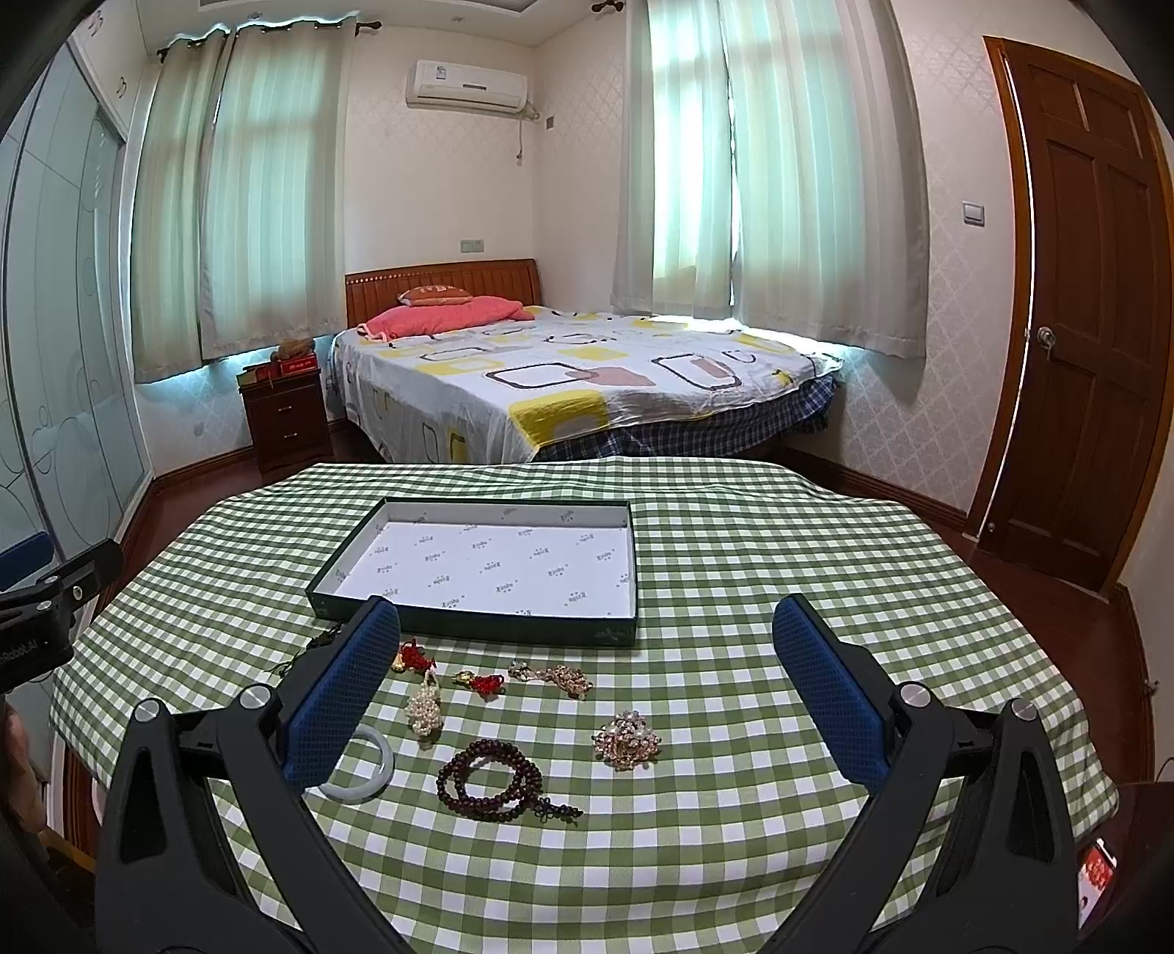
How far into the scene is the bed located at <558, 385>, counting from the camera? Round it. 39 in
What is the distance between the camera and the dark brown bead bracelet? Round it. 10 in
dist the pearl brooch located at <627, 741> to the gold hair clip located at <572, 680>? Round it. 3 in
